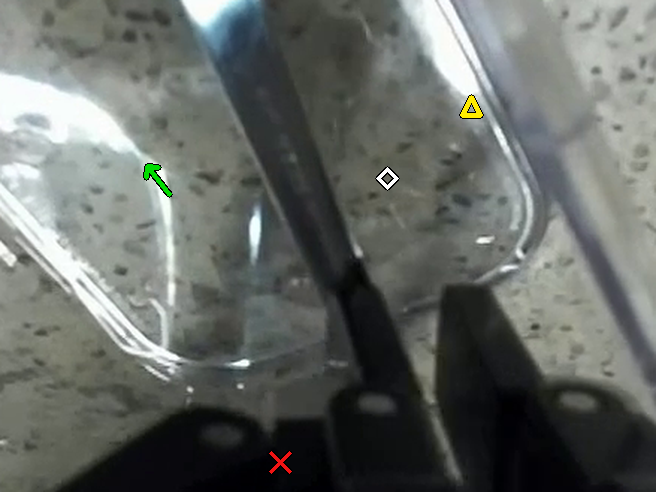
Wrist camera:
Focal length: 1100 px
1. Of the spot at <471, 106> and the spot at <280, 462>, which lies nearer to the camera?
the spot at <280, 462>
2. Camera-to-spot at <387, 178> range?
roughly 21.3 cm
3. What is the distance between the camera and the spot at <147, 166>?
roughly 21.0 cm
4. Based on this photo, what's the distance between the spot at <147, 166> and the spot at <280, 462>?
roughly 9.8 cm
